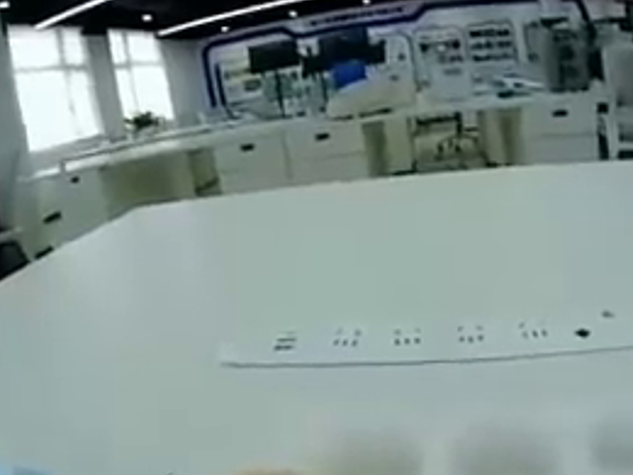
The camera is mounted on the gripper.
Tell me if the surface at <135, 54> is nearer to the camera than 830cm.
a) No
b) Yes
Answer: b)
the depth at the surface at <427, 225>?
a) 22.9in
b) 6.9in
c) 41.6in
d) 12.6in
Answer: a)
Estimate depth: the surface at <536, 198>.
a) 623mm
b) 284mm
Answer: a)
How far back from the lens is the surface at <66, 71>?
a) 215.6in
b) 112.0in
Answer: a)
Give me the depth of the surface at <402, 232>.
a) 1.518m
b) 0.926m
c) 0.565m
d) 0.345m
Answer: c)
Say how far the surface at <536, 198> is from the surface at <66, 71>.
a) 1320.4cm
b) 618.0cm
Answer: b)
